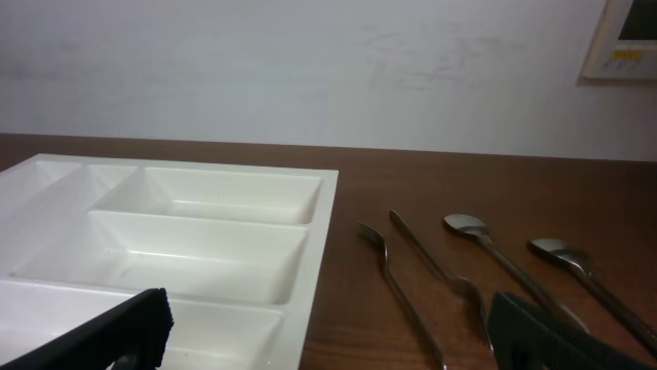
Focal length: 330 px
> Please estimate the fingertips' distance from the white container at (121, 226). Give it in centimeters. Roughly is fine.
34
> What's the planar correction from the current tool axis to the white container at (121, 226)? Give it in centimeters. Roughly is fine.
left by 22 and down by 12
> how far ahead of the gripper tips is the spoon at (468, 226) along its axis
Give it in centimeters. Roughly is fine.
27
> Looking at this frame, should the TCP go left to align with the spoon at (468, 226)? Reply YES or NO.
NO
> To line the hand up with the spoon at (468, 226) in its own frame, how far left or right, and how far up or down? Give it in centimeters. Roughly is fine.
right by 17 and down by 14
